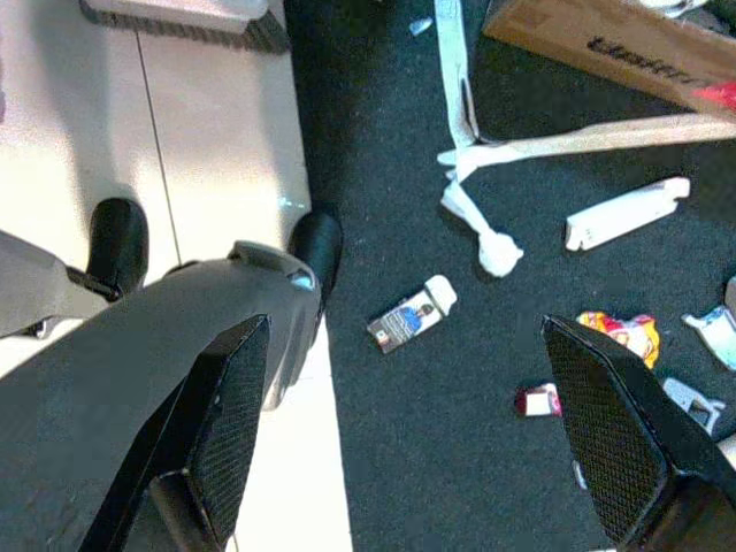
Input: The spot at (385, 275) is how far from the camera in cm?
Output: 62.9
Input: the spot at (421, 363) further than 50 centimeters from cam
Output: Yes
Input: Estimate the true distance between the spot at (385, 275) and the spot at (584, 208). Use cm.
Output: 28.0
Input: Depth estimate for the spot at (584, 208), please. Use cm.
Output: 61.8
Input: What distance is the spot at (294, 497) from the camera at in cm?
Output: 69.6
Input: Estimate how far from the lens the spot at (535, 154) is. Use cm.
Output: 59.9
Input: What's the depth to the spot at (700, 133) in cm?
Output: 60.1
